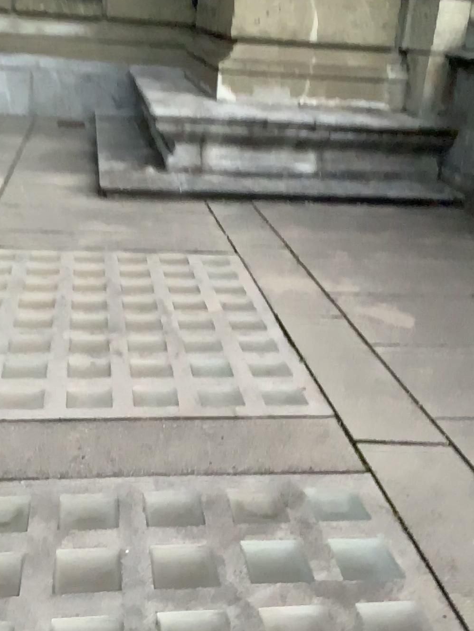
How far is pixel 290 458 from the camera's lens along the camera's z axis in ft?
8.97

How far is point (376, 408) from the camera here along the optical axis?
3.16m

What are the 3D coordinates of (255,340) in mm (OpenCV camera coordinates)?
(91, 127, 3729)

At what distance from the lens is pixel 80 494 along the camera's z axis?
2.41 metres

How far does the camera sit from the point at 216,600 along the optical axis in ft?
6.67

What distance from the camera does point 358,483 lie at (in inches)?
103

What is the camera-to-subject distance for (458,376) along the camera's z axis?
11.6 feet

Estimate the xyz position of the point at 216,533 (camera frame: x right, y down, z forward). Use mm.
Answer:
(-63, 670, 2301)

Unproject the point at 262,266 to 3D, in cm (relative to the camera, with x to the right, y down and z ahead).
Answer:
(16, -31, 480)

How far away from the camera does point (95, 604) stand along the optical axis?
1.97 meters

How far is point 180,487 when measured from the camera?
98.5 inches

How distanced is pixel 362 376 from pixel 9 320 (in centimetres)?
174

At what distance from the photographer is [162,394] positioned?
3114 mm

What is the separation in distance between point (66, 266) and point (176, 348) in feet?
4.16
